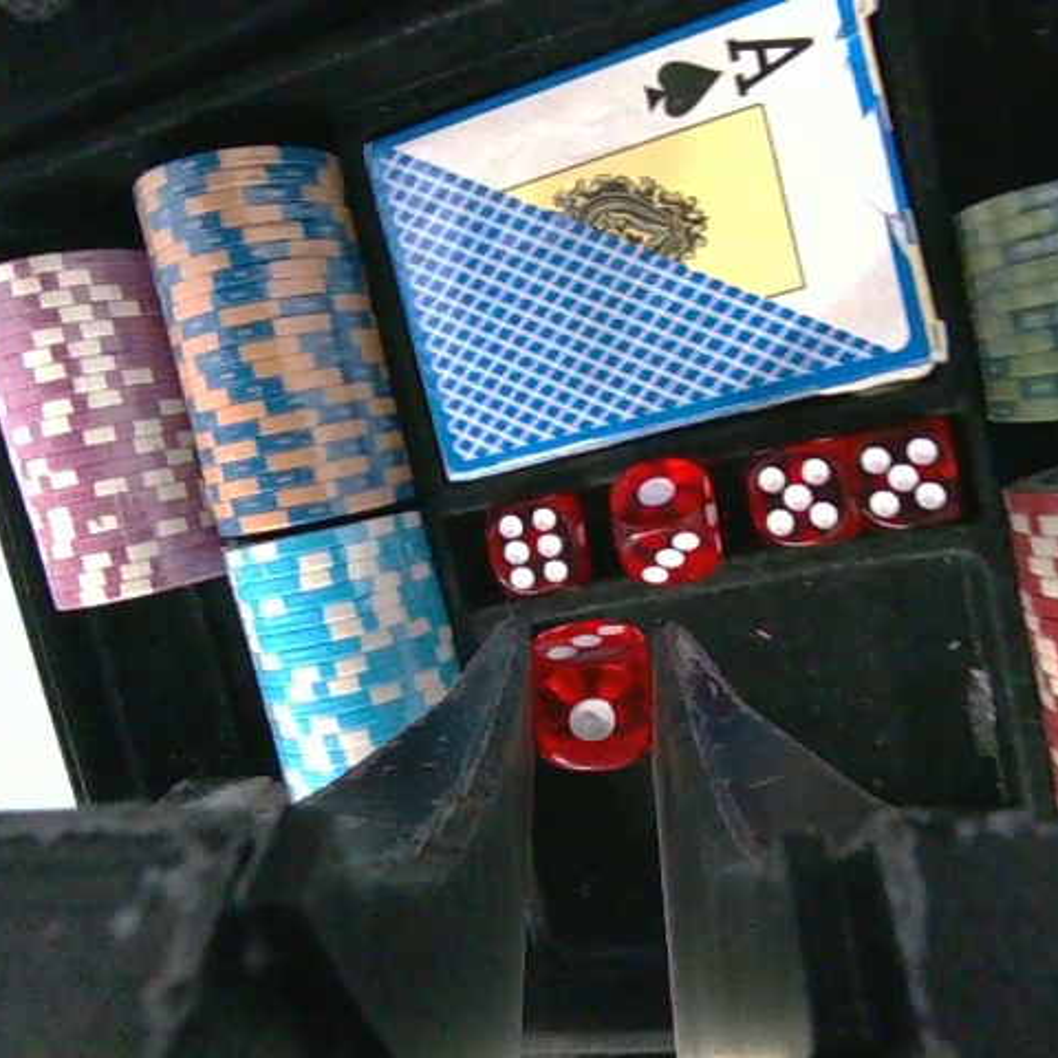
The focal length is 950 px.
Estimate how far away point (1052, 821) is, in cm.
3.5
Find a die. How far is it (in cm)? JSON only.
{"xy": [594, 682], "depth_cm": 13.4}
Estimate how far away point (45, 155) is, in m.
0.178
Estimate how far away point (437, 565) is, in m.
0.186
